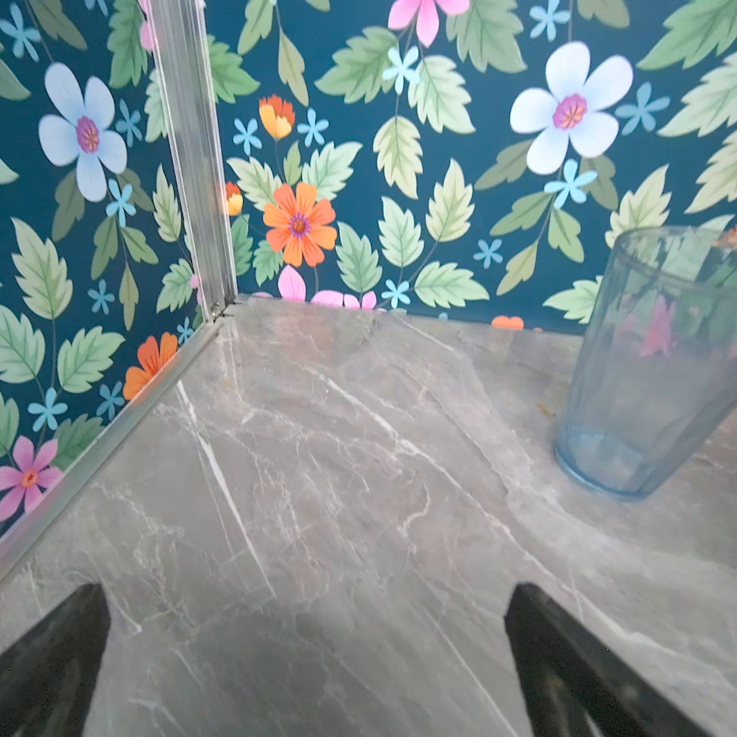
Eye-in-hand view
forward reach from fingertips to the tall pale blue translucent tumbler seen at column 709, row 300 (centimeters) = 11.3
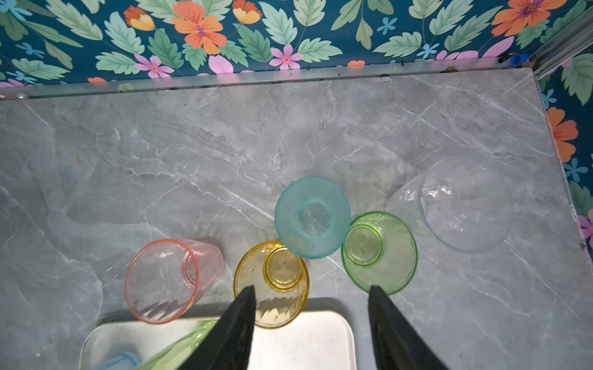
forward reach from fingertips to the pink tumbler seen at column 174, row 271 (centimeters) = 16.5
